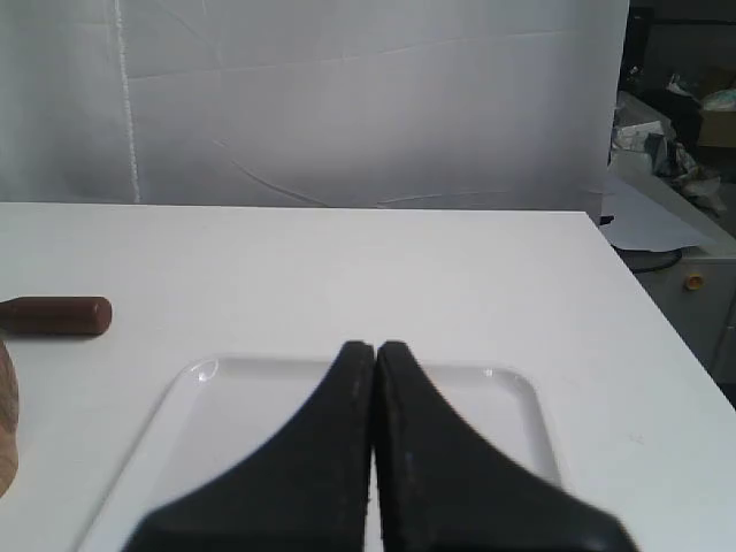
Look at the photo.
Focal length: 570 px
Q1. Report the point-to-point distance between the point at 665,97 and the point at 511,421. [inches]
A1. approx 103.6 inches

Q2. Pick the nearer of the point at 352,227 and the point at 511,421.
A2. That would be the point at 511,421.

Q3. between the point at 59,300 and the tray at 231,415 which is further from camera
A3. The point at 59,300 is deeper.

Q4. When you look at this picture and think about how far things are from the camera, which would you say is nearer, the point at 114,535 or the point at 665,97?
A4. The point at 114,535 is in front.

